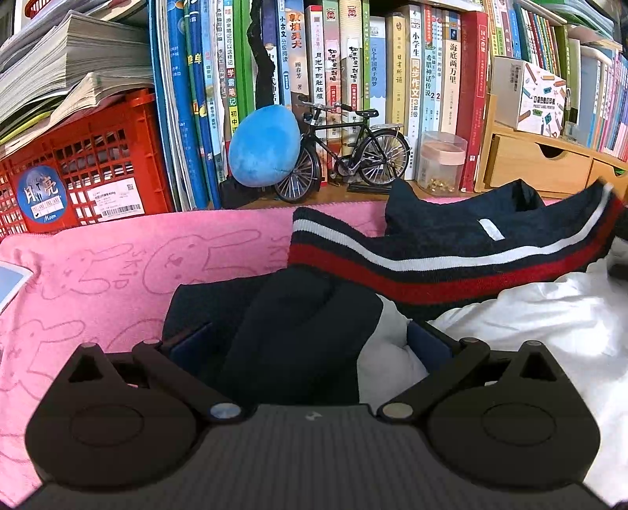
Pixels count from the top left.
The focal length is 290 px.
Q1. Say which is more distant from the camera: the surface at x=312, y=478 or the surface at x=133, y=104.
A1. The surface at x=133, y=104

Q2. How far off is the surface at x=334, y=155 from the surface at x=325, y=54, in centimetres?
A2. 11.0 centimetres

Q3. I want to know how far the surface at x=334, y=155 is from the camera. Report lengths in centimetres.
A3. 29.5 centimetres

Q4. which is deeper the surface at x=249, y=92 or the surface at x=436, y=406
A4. The surface at x=249, y=92

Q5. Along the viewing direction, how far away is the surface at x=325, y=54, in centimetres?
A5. 24.5 centimetres

